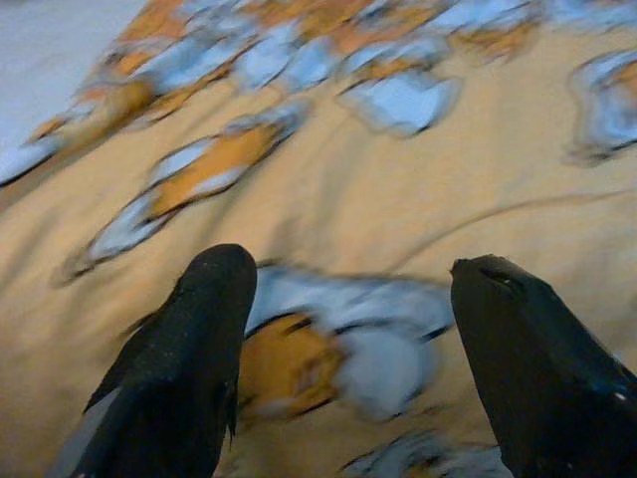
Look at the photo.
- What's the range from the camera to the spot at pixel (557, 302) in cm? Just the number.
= 7.3
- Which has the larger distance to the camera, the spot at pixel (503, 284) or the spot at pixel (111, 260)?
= spot at pixel (111, 260)
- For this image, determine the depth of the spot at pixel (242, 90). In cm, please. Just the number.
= 47.9
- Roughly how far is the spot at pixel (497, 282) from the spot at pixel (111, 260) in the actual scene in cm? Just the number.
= 33.8
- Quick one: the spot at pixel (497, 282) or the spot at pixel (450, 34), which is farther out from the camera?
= spot at pixel (450, 34)
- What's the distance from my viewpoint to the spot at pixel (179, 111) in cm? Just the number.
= 41.6
